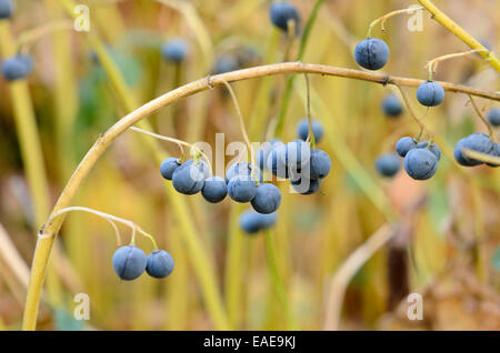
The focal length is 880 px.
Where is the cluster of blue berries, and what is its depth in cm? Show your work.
Pixel: (219, 187)
Endpoints: (160, 169), (280, 197)
Size in the image = √((280 − 160)² + (197 − 169)²) = 123 px
Actual size ≈ 3.4 cm
Distance = focal length × actual size / size in the image = 880 × 3.4 / 123 = 24.3 cm
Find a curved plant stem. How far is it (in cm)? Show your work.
Pixel: (106, 218)
Endpoints: (52, 213), (153, 238)
Size in the image = √((153 − 52)² + (238 − 213)²) = 104 px
Actual size ≈ 2.8 cm
Distance = focal length × actual size / size in the image = 880 × 2.8 / 104 = 23.7 cm
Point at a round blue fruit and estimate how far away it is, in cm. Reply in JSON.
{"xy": [371, 53], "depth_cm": 24.7}
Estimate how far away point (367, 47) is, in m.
0.25
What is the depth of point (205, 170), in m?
0.24
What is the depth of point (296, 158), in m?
0.24
